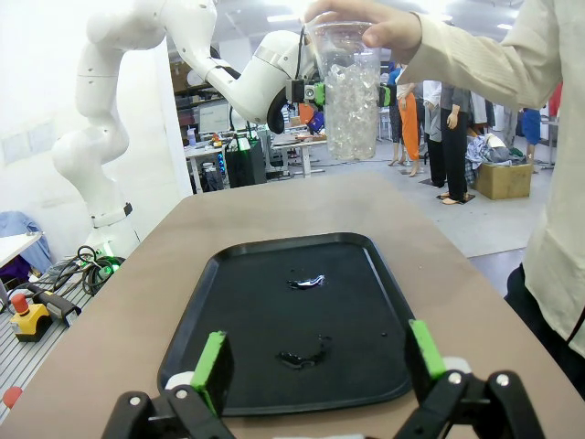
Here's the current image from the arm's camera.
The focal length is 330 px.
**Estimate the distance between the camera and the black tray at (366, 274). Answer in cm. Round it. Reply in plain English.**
Around 42 cm.

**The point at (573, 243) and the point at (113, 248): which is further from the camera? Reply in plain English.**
Probably the point at (113, 248).

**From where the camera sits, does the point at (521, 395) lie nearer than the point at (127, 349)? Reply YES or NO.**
YES.

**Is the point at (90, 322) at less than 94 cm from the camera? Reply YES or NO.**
YES.

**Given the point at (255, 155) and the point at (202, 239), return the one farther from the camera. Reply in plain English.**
The point at (255, 155), I'd say.

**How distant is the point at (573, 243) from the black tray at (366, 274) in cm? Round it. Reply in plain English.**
Somewhere around 28 cm.

